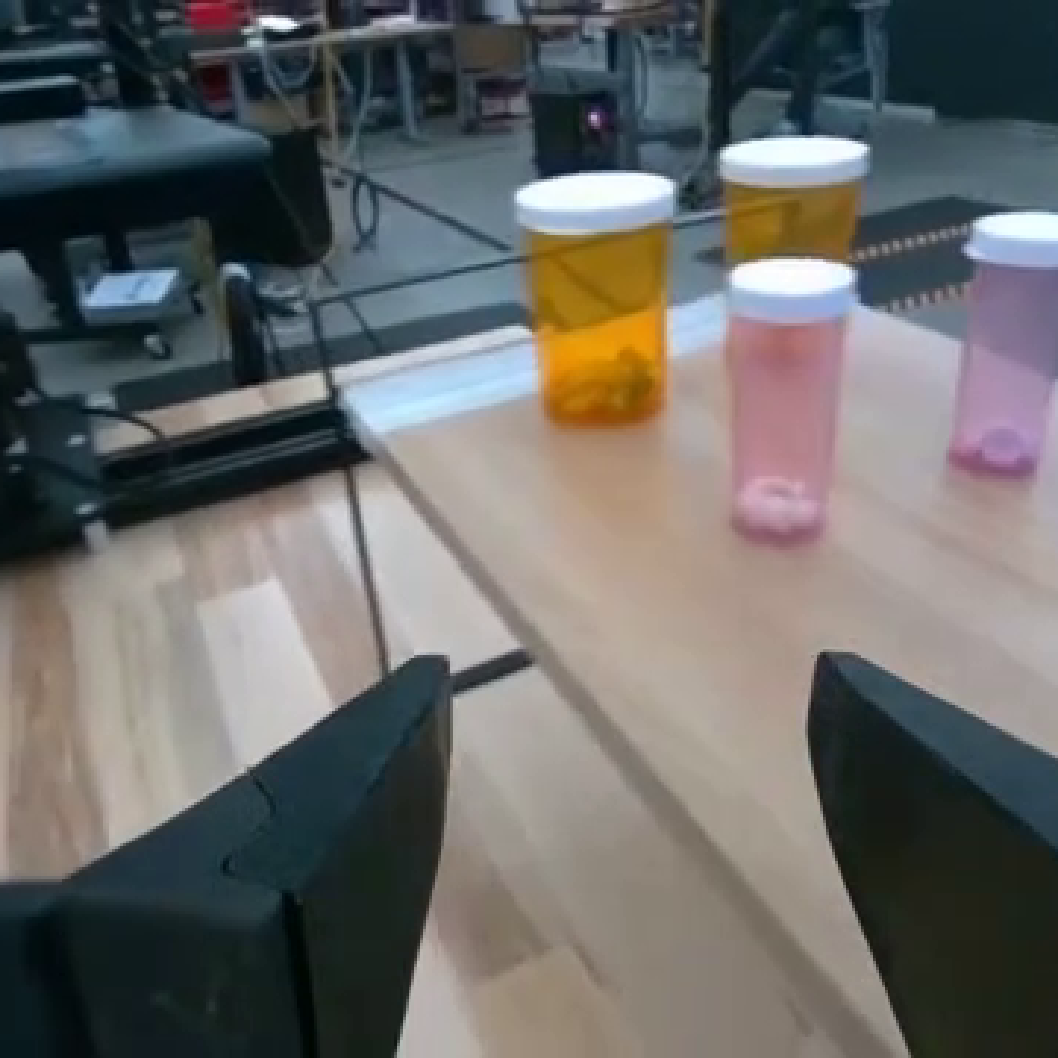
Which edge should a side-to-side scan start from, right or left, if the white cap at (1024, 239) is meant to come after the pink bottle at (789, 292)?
left

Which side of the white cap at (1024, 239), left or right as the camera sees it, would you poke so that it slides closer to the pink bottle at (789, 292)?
right

